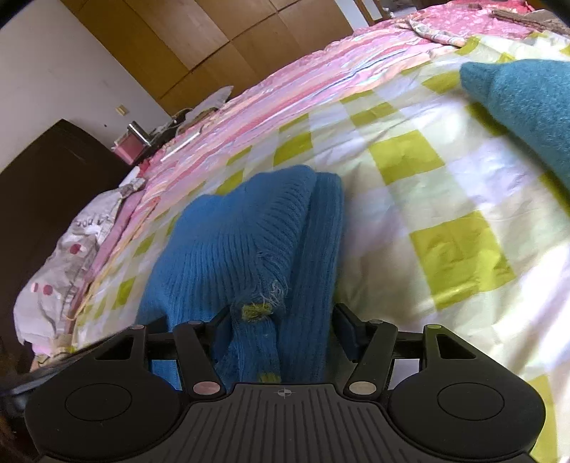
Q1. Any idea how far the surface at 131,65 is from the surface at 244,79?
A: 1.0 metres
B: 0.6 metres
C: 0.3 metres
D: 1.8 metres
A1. A: 1.0 metres

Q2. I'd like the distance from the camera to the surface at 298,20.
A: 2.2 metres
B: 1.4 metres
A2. B: 1.4 metres

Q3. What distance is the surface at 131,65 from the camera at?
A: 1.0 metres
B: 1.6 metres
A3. B: 1.6 metres

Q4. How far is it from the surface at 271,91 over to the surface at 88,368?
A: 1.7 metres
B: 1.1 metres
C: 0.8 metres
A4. C: 0.8 metres

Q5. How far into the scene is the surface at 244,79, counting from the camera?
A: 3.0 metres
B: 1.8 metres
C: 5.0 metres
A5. B: 1.8 metres

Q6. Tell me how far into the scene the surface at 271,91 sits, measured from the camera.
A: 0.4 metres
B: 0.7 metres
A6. B: 0.7 metres

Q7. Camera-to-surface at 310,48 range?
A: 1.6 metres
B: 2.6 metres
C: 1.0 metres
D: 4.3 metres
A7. A: 1.6 metres

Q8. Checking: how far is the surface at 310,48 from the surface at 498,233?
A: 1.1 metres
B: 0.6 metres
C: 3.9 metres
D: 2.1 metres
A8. D: 2.1 metres

